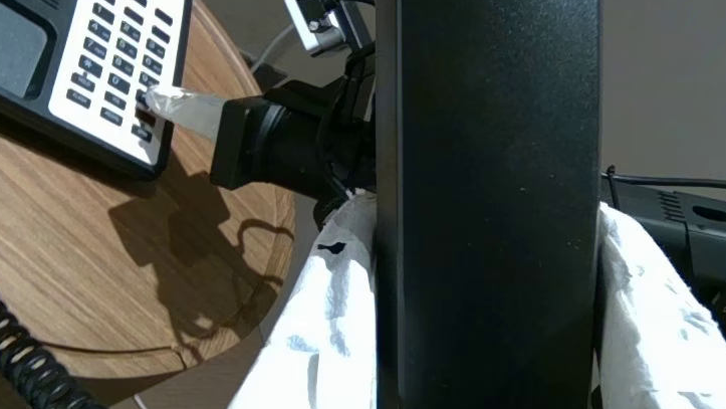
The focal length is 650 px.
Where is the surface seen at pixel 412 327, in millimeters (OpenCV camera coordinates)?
(9, 21, 109)

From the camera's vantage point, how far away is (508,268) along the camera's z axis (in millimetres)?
109

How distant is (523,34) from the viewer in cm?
10.8

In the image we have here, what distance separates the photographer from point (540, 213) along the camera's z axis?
0.109m

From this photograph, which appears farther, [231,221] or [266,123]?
[231,221]

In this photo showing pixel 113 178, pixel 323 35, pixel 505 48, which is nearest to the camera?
pixel 505 48

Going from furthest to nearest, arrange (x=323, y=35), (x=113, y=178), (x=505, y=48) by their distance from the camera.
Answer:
(x=113, y=178)
(x=323, y=35)
(x=505, y=48)

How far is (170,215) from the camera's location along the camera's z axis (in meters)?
0.480

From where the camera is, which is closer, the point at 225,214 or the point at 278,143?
the point at 278,143

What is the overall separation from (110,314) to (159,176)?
0.104m

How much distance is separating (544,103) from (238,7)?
2.924 ft

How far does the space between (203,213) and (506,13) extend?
0.429m

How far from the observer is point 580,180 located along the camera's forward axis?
0.356 feet

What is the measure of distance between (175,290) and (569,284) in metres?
0.380

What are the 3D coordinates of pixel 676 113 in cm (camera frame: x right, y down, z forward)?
(48.5, -14.1, 96.2)

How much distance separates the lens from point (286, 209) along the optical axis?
0.587 metres

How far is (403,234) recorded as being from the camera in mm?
109

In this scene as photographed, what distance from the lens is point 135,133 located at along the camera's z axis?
0.449 meters

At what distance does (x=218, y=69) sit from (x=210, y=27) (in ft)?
0.144

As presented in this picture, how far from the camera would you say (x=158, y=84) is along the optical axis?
476mm

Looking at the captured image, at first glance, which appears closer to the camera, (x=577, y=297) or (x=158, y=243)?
(x=577, y=297)

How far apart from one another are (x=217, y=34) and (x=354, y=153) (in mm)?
316

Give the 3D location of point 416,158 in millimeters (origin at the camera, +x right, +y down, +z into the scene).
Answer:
(9, -8, 108)
